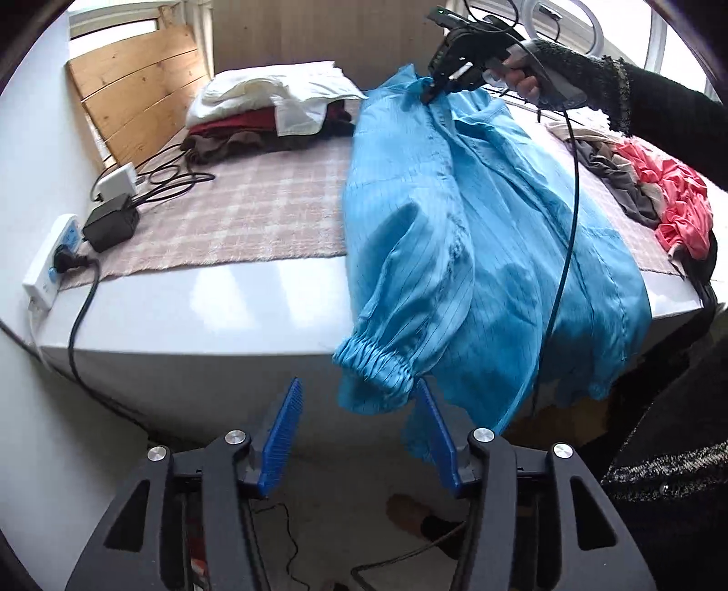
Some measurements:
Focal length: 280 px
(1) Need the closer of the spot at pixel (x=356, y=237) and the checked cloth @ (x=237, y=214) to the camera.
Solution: the spot at pixel (x=356, y=237)
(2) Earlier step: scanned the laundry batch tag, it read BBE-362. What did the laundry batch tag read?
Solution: BBE-362
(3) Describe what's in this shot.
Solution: A light blue long-sleeved garment hangs over the edge of a white surface with a checked cloth on it, with other clothes piled either side, a hand holding a black gripper device at the top, and black and blue gripper jaws in front.
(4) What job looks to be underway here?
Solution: Handling clothes, probably folding them
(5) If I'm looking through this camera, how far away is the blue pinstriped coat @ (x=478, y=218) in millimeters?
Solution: 223 mm
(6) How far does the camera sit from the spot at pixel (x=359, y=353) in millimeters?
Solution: 134 mm
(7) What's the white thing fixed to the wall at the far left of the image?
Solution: It's a white power strip with a black plug in it.
